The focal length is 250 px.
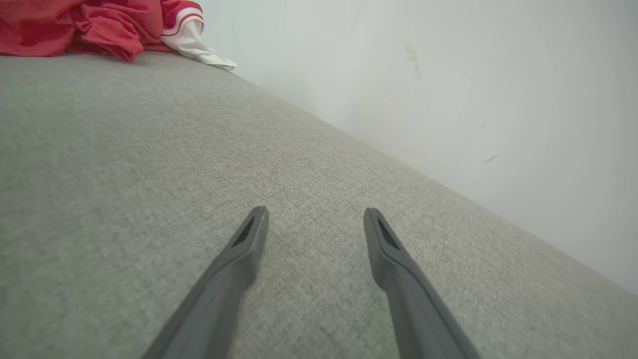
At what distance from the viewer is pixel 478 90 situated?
30.5 centimetres

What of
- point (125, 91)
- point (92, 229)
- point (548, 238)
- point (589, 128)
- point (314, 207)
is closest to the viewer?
point (92, 229)

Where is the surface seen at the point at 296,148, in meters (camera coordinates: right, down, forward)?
(-0.018, -0.026, 0.212)

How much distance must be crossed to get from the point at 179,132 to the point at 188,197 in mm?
73

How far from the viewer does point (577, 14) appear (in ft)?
0.74

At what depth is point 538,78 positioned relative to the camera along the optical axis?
0.26m

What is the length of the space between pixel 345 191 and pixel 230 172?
80mm

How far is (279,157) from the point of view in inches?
7.48

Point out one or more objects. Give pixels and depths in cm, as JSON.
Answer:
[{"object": "garment", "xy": [100, 24], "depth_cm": 22.5}, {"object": "pale wall", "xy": [448, 75], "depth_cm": 31.9}]

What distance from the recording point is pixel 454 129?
0.34 m

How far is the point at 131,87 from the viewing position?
21.6 centimetres

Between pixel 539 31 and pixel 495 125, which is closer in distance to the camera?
pixel 539 31

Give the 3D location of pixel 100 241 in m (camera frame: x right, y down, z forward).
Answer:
(-0.086, 0.025, 0.095)

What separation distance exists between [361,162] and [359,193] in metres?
0.06

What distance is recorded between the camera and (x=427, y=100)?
348 millimetres

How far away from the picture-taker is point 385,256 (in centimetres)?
8.4

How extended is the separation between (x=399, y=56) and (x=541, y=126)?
0.20 m

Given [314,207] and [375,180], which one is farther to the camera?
[375,180]
